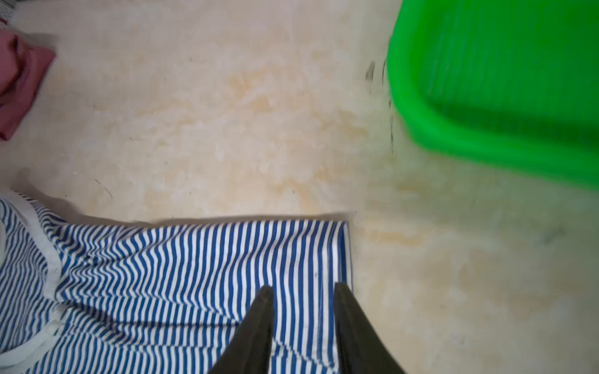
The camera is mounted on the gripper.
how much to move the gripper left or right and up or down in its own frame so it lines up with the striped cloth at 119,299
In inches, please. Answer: 8.6 inches left / 5.7 inches down
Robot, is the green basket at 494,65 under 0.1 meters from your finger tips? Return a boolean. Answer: False
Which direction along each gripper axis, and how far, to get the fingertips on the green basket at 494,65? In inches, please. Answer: 8.2 inches right / 3.6 inches up / 7.4 inches forward
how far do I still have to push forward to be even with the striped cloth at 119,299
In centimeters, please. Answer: Roughly 10.7 centimeters
